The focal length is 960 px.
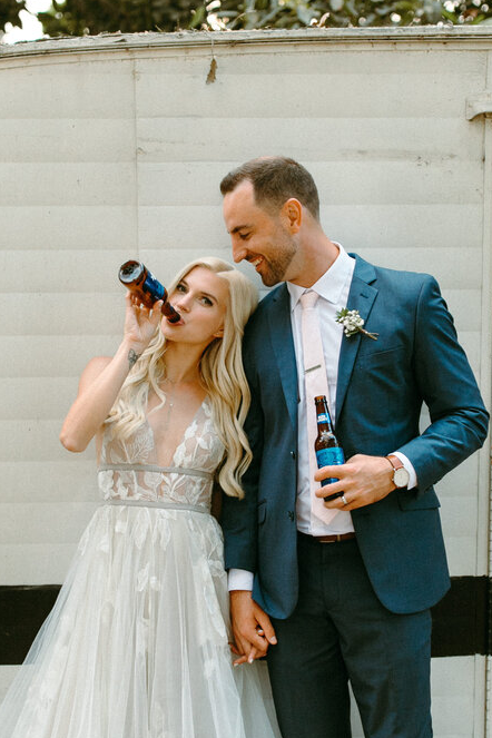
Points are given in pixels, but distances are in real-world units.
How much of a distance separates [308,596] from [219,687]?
16.0 inches

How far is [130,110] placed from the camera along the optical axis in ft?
10.8

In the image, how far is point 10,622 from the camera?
3.28m

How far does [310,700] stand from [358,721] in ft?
1.62

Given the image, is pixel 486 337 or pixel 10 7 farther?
pixel 10 7

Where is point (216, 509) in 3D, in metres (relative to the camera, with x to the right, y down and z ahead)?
(-0.10, 0.47, 3.19)

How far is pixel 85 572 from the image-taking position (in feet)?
9.98

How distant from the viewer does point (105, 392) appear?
291 cm

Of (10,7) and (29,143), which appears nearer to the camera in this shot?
(29,143)

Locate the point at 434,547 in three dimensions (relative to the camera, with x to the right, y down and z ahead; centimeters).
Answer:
(58, 55, 291)

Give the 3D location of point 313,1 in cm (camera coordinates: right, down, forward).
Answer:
(44, -239, 644)

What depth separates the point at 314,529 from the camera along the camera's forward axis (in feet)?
9.52

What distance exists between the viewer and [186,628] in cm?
296

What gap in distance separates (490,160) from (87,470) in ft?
5.69

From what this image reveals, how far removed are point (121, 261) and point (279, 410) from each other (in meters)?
0.80

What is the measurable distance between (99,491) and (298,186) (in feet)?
4.03

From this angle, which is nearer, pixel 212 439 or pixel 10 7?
pixel 212 439

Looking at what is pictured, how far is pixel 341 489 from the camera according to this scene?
2653mm

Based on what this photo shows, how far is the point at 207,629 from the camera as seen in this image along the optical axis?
9.73 feet

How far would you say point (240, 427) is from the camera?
304 centimetres

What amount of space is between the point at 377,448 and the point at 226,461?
50 centimetres
